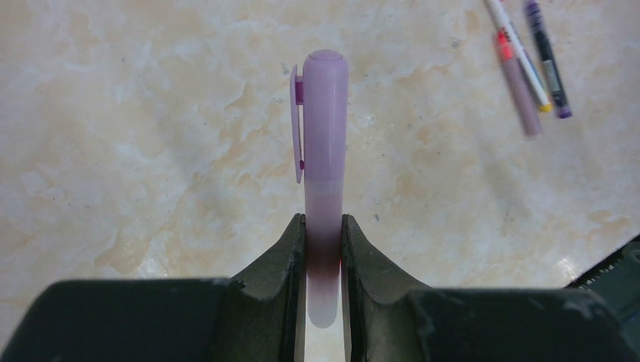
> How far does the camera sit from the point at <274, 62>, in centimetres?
25.9 centimeters
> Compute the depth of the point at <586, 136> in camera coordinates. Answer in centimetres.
32.2 centimeters
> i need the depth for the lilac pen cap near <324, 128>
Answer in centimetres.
10.3 centimeters
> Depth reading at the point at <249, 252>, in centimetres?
26.3 centimeters
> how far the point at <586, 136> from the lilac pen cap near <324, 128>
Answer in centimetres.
34.1 centimeters
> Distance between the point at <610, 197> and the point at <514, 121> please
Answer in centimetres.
14.0 centimeters
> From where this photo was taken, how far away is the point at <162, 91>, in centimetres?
24.4 centimeters
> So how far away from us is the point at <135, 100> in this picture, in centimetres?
24.1 centimeters
